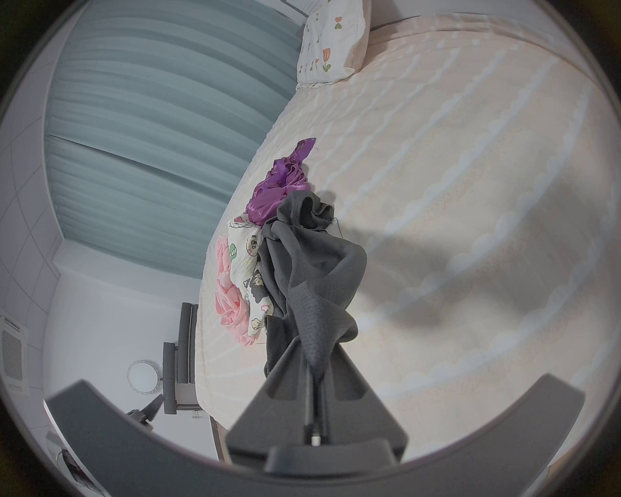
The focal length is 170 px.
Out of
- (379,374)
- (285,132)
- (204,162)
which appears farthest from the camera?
(204,162)

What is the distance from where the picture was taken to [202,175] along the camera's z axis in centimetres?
132.3

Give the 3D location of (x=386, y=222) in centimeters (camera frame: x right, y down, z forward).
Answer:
(9.2, -3.1, 18.9)

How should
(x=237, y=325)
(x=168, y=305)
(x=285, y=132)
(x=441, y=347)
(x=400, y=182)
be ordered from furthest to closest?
(x=168, y=305)
(x=285, y=132)
(x=237, y=325)
(x=400, y=182)
(x=441, y=347)

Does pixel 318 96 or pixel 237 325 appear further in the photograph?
pixel 318 96

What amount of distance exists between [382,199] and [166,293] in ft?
9.936

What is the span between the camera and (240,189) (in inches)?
39.43

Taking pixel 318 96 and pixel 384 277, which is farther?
pixel 318 96

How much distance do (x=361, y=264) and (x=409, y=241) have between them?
7.5 cm

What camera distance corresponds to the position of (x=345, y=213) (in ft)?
0.803

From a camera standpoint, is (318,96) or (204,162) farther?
(204,162)

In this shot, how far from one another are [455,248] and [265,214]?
0.286 m

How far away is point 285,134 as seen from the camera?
1.976ft

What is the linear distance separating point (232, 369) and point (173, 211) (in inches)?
72.25

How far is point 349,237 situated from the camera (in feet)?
0.746

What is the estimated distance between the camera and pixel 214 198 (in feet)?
5.069

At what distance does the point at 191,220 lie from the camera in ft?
5.488

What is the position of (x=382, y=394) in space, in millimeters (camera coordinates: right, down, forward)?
(74, 149, 130)

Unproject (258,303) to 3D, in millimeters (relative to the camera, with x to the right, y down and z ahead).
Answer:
(-88, 94, 274)

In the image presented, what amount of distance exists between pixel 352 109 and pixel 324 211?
25.8cm

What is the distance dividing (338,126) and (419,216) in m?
0.297

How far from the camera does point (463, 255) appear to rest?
116mm

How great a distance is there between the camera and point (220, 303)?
34.8 centimetres
